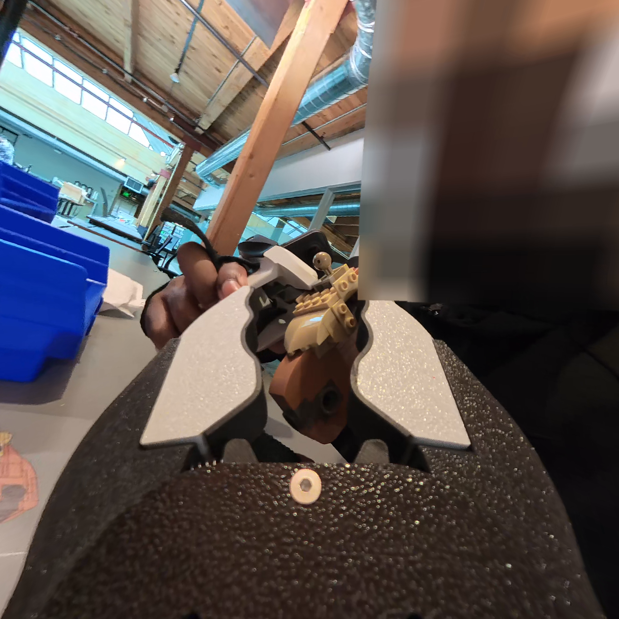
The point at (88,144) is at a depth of 4.9 metres.
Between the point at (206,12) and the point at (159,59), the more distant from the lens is the point at (159,59).
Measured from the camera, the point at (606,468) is 0.2 metres away.
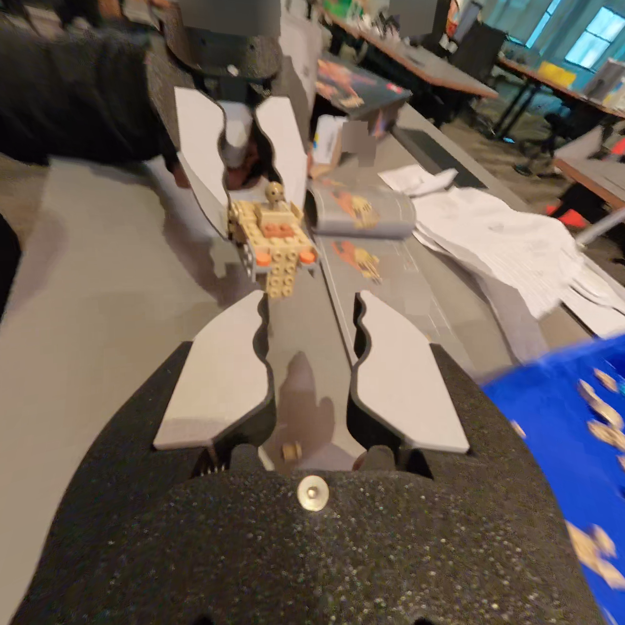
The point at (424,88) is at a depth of 2.1 metres.
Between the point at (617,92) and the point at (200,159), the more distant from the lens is the point at (617,92).
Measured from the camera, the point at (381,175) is 0.4 metres away.
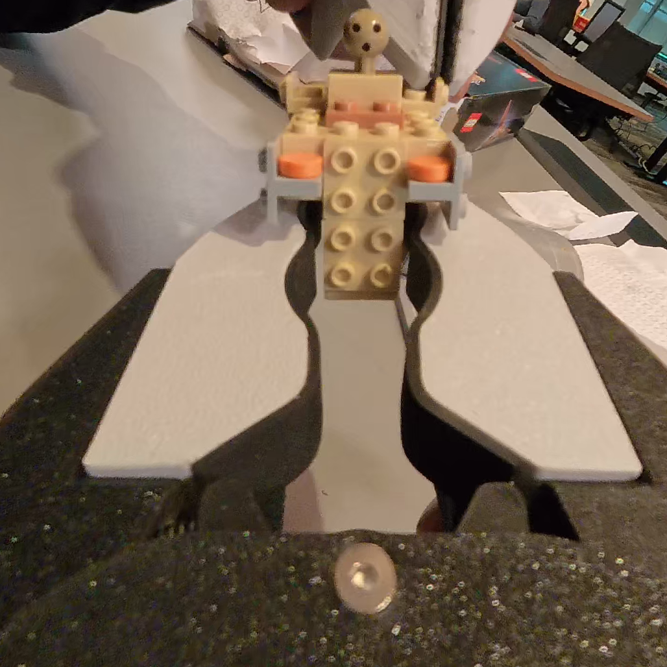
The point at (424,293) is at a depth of 0.1 metres.
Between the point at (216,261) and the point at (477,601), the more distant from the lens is the point at (216,261).
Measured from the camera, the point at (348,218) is 0.1 metres away.
